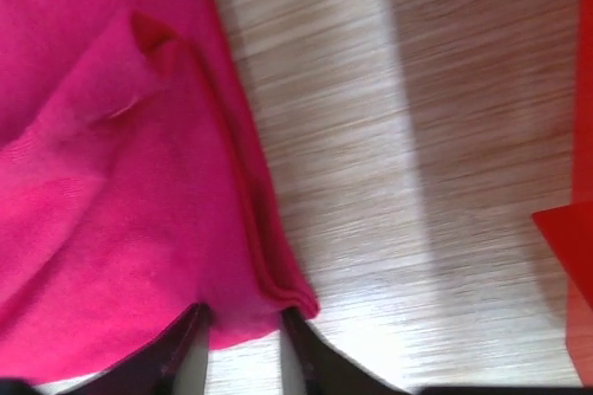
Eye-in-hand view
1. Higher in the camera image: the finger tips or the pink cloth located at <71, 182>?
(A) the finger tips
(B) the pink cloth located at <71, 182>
(B)
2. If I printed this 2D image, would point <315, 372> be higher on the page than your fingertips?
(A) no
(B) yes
(A)
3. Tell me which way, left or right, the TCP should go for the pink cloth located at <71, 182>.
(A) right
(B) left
(B)
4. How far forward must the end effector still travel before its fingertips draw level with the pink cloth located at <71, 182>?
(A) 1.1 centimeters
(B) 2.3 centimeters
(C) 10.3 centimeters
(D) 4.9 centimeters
(B)
